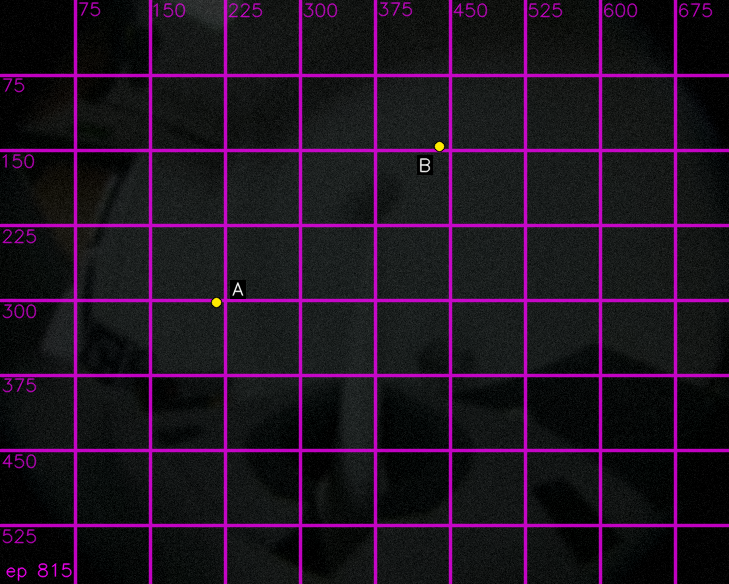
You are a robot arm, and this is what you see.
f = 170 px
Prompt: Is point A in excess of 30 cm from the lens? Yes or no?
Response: Yes.

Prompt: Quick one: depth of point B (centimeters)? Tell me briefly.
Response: Roughly 51.9 cm from the viewpoint.

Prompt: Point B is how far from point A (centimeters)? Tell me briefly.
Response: ~133.0 cm

